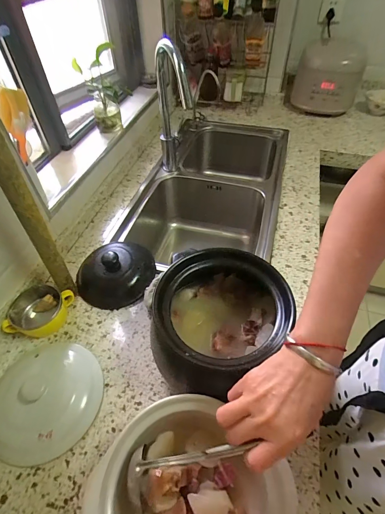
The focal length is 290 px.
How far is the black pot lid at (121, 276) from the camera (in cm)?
64.1
